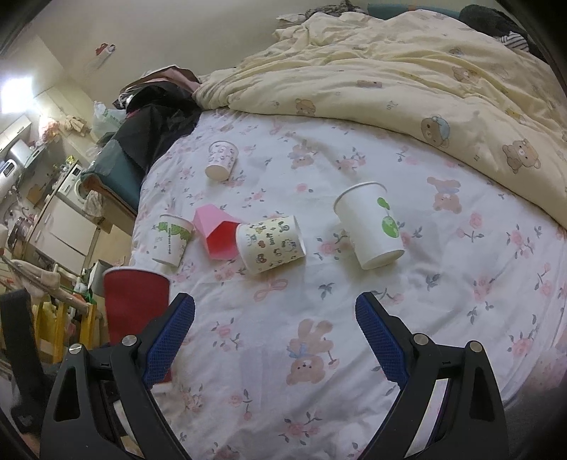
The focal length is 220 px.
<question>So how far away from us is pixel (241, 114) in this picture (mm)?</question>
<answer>roughly 626 mm</answer>
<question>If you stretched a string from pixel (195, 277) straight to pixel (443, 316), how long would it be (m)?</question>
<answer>roughly 0.352 m</answer>
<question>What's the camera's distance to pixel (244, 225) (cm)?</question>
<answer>roughly 27.1 cm</answer>
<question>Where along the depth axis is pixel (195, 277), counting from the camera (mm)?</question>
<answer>roughly 338 mm</answer>
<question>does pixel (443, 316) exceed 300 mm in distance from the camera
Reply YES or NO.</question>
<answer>NO</answer>
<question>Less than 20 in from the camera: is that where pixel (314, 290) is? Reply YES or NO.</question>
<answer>YES</answer>
